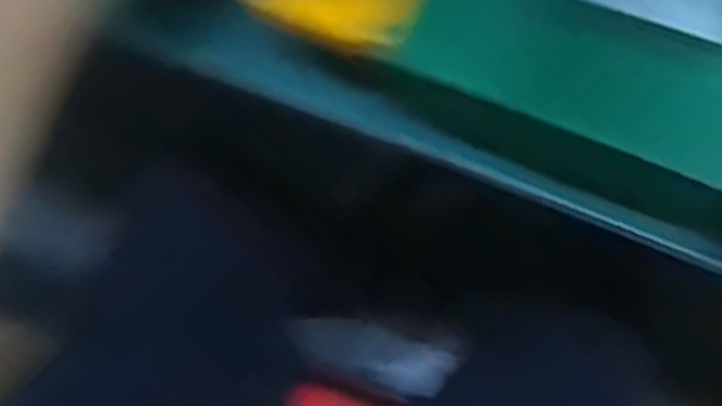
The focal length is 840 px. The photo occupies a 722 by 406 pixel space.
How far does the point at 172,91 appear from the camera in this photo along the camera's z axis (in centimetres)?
65.6

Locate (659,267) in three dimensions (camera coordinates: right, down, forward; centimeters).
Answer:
(21.6, 4.7, 59.7)

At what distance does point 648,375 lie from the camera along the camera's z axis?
1.955 ft

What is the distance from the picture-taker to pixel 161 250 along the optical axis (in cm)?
71.0

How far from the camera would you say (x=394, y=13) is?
1.361 ft

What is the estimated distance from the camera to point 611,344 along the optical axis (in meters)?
0.599

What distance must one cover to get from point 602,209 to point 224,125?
1.145ft

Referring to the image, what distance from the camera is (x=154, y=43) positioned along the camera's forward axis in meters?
0.466

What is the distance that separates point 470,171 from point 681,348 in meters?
0.246

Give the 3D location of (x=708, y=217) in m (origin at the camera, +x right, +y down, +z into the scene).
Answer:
(0.191, 0.008, 0.452)

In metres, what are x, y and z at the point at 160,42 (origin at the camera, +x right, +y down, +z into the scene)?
(-0.108, -0.087, 0.466)

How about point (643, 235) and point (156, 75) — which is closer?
point (643, 235)

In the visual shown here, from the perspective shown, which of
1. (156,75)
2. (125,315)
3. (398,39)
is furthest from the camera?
(125,315)

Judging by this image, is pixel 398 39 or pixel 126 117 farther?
pixel 126 117

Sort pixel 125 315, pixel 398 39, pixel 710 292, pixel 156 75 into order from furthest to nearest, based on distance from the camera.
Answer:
pixel 125 315 → pixel 156 75 → pixel 710 292 → pixel 398 39

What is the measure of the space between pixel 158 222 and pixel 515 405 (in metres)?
0.321

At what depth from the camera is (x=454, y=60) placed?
0.412 m

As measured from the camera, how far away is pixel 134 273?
70.3cm

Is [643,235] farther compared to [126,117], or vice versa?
[126,117]

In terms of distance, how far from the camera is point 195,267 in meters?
0.727

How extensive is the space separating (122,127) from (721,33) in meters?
0.438

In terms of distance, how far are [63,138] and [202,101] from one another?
10.8cm

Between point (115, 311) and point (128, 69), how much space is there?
0.660ft
